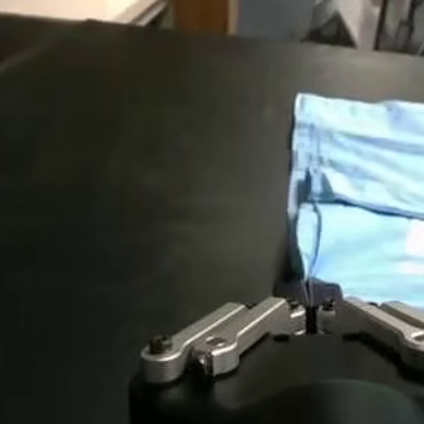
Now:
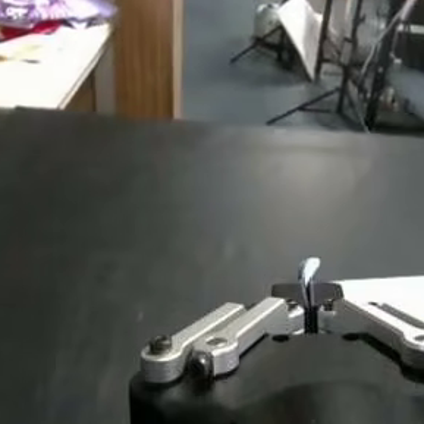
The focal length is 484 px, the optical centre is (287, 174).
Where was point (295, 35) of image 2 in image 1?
[351, 23]
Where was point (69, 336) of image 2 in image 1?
[123, 155]
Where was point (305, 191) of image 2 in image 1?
[347, 88]
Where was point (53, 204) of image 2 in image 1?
[115, 79]
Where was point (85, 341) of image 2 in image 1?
[137, 158]
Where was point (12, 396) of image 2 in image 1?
[73, 183]
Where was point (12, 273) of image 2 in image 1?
[77, 116]
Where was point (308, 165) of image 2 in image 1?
[352, 71]
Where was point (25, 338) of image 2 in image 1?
[86, 152]
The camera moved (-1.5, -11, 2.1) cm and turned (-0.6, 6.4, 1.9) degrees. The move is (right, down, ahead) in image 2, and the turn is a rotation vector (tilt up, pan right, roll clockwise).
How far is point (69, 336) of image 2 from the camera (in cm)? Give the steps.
Match in image 1: (123, 155)
Lens distortion: small
Corrected for the turn = (123, 155) rotated by (0.6, -6.4, -1.9) degrees = (59, 156)
Shift in y = 156 - 336 = -180 px
Pixels from centre = 156 - 174 = -18 px
Depth = (focal length · move down - pixels from centre · move ahead) / shift = (484 · (-11) - (-18) · 2.1) / (-180) = (-5324 - (-37.8)) / (-180) = -5286.2 / (-180) = 29.4 cm
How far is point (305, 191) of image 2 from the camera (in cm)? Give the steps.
Match in image 1: (347, 88)
Lens distortion: small
Corrected for the turn = (347, 88) rotated by (0.6, -6.4, -1.9) degrees = (290, 82)
Shift in y = 82 - 191 = -109 px
Pixels from centre = 82 - 174 = -92 px
Depth = (focal length · move down - pixels from centre · move ahead) / shift = (484 · (-11) - (-92) · 2.1) / (-109) = (-5324 - (-193.2)) / (-109) = -5130.8 / (-109) = 47.1 cm
